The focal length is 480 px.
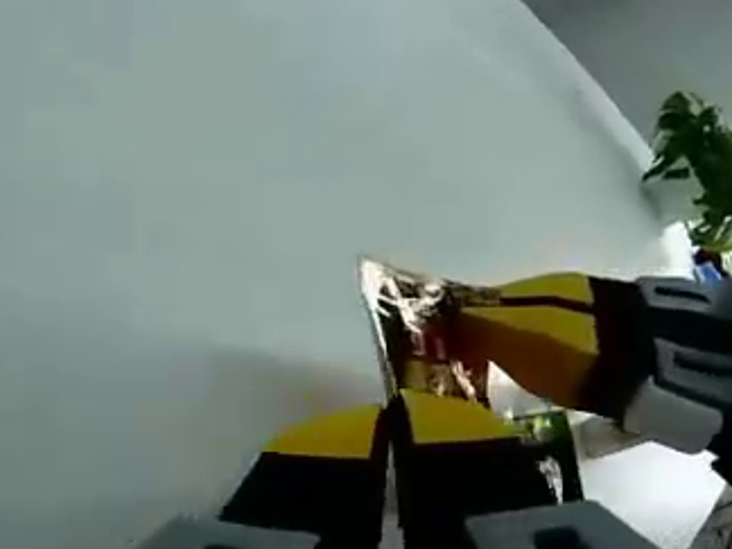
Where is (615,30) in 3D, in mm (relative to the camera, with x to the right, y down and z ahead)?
(1633, -1483, 2457)

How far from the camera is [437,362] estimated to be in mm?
149

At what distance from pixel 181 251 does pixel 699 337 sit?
0.194m

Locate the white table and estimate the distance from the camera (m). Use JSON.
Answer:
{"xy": [35, 159], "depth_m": 0.130}

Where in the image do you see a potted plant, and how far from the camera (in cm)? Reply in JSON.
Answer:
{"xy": [715, 163], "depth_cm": 77.8}

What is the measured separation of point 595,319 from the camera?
0.488 ft

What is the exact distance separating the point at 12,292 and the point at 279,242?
10.7 centimetres

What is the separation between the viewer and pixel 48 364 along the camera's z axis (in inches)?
4.48

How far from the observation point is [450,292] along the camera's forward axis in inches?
6.36

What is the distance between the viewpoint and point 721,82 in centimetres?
196.0

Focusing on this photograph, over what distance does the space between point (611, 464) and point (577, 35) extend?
3178 millimetres

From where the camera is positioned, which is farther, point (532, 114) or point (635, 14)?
point (635, 14)

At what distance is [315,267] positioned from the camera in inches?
7.91

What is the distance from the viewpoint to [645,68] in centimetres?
232.4

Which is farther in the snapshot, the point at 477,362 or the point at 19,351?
the point at 477,362

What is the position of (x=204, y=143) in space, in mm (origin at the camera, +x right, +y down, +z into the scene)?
(-68, -53, 186)

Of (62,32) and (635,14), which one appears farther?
(635,14)

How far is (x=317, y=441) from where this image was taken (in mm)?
94

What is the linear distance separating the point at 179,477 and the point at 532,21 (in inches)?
46.94
